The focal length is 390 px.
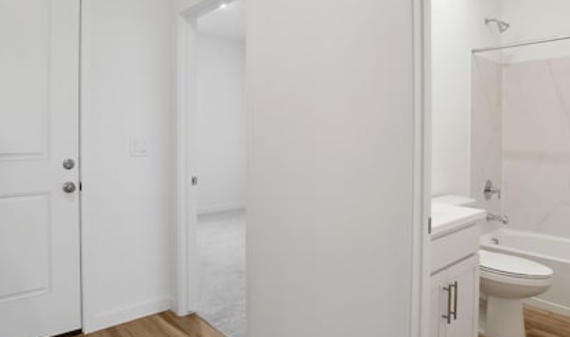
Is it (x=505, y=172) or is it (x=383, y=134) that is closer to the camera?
(x=383, y=134)

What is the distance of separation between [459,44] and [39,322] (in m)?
3.27

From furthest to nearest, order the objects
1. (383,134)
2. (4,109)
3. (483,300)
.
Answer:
1. (483,300)
2. (4,109)
3. (383,134)

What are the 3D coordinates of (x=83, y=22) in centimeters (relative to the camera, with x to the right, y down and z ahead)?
(-121, -87, 231)

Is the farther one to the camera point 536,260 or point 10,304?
point 536,260

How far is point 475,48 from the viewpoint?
295 centimetres

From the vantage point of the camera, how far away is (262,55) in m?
1.91

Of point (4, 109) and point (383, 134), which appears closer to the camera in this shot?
point (383, 134)

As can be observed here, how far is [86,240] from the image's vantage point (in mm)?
2343

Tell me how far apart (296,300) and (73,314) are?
1495 mm

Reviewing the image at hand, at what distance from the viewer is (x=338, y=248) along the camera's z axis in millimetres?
1554

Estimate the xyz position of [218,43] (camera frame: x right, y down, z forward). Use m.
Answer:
(-1.08, -2.00, 6.21)

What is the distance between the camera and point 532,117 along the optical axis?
3303mm

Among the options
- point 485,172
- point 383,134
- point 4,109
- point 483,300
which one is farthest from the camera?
point 485,172

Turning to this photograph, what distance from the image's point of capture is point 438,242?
1.66 m

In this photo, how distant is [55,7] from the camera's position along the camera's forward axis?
7.26 ft

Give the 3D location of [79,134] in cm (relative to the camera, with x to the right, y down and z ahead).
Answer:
(-125, -21, 231)

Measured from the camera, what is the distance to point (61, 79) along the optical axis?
224 cm

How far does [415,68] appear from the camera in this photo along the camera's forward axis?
4.27 ft

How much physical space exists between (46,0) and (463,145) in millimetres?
2880

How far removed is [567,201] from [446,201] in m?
1.43

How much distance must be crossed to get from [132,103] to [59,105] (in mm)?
437

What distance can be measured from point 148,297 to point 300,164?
1654 millimetres
